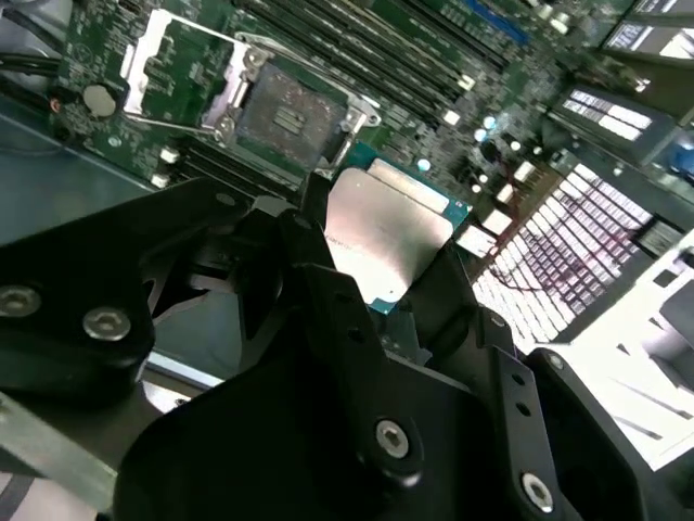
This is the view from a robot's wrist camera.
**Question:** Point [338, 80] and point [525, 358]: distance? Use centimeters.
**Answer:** 21.4 cm.

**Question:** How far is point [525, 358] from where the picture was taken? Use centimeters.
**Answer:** 11.6 cm.

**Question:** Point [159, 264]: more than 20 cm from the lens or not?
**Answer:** No.

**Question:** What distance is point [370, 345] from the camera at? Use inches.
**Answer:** 3.2 in.

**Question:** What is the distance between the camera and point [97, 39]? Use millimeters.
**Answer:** 263 mm.

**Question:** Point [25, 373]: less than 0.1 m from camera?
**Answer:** Yes.

